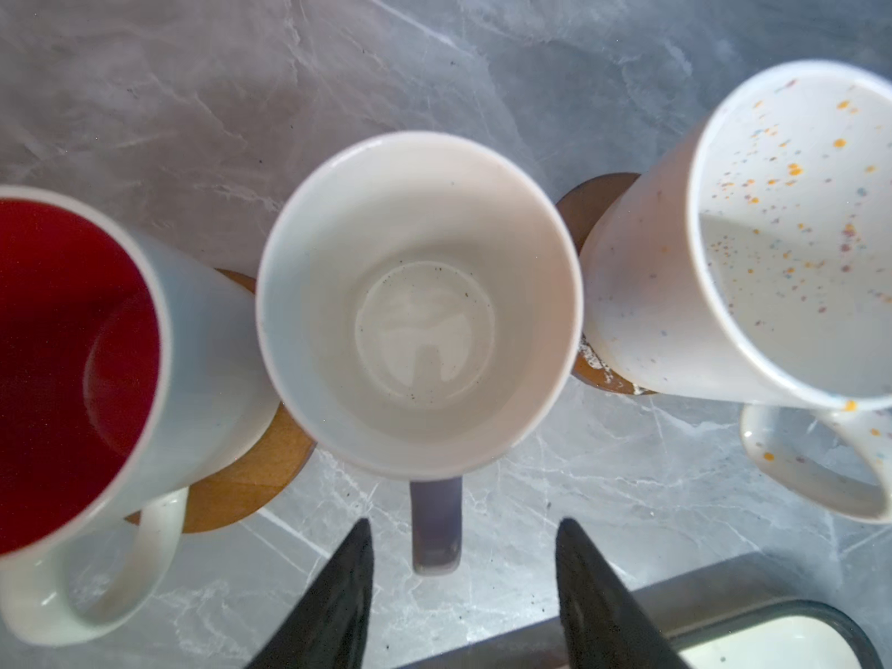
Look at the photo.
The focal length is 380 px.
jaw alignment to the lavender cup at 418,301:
Left 2.1cm, up 1.5cm.
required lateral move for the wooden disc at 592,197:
Right.
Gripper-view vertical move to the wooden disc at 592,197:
Up.
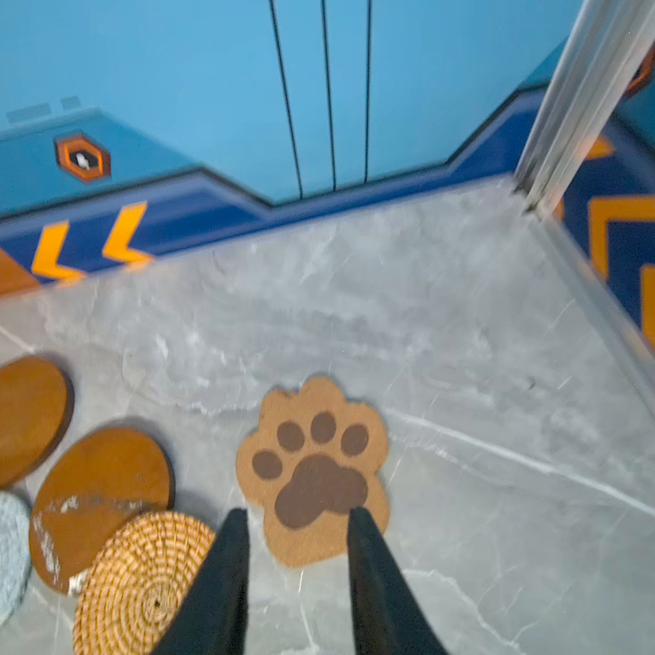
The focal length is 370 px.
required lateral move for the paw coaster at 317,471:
Right.
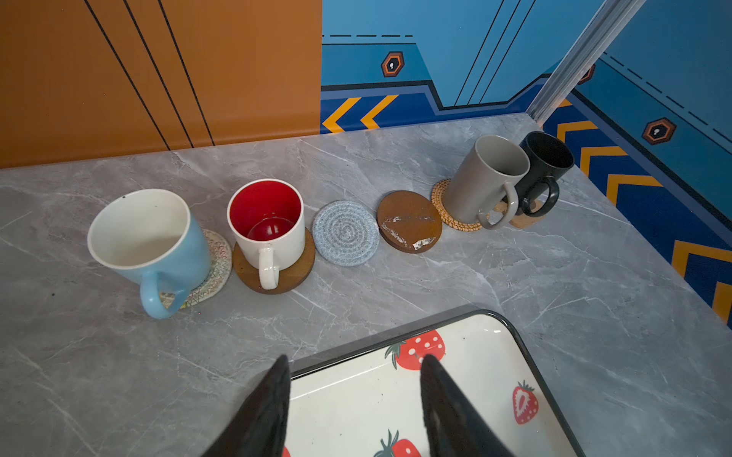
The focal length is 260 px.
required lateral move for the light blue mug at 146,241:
Left.
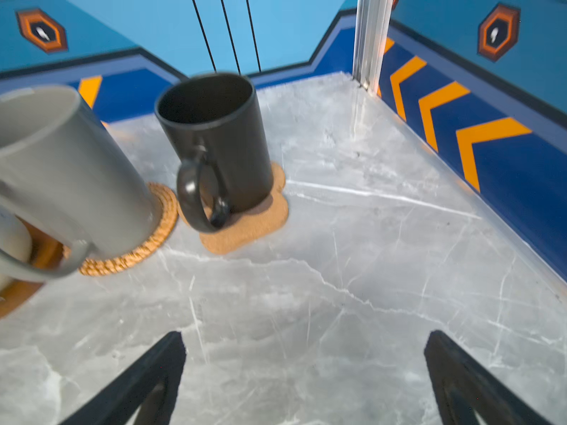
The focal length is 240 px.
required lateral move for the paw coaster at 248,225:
Left.
